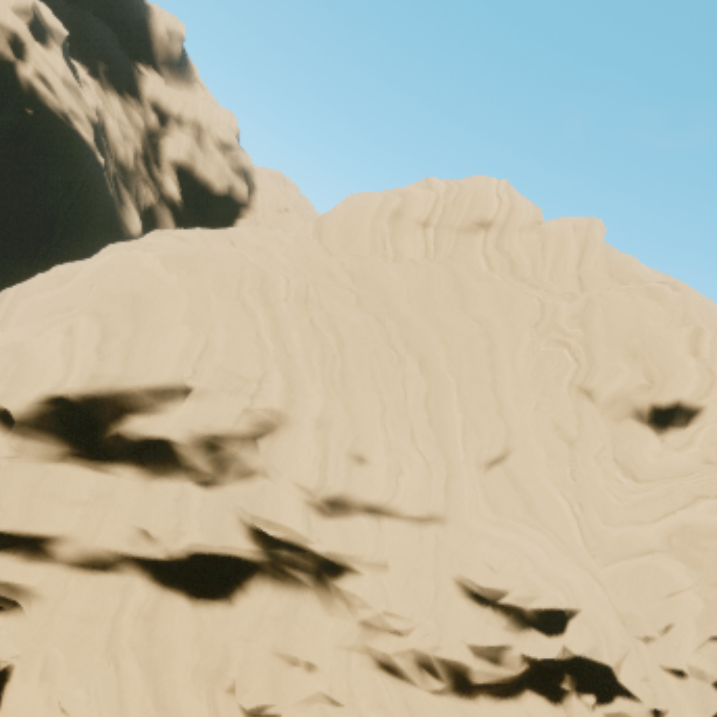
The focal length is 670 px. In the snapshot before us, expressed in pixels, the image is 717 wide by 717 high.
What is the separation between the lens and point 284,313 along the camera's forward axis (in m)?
23.9

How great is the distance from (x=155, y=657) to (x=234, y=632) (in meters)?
2.59

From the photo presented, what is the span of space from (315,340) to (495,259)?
14.1 meters

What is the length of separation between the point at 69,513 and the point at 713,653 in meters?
20.6

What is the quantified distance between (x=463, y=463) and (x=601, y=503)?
18.0 feet

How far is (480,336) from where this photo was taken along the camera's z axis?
1121 inches

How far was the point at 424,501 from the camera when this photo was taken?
868 inches

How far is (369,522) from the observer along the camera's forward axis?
21.7 m

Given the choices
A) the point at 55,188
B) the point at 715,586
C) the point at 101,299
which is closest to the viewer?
the point at 715,586

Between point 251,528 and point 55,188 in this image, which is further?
point 55,188

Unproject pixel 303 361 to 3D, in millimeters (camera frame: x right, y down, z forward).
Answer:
(-1918, 180, 22643)

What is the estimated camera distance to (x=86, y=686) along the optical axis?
1875 centimetres

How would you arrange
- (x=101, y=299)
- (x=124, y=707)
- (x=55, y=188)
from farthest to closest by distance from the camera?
(x=55, y=188) > (x=101, y=299) > (x=124, y=707)

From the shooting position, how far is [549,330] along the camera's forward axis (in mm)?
29611

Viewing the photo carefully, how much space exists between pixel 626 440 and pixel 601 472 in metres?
2.10

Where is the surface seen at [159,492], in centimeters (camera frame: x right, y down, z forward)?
(-666, 452, 2164)

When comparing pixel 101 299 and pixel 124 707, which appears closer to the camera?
pixel 124 707

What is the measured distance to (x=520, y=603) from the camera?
1986 cm

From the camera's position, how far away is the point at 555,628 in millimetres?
19790

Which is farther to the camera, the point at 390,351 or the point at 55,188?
the point at 55,188

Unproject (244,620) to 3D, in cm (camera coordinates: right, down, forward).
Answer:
(-368, 843, 2058)

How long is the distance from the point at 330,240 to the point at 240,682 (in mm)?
20802

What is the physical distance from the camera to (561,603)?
19273mm
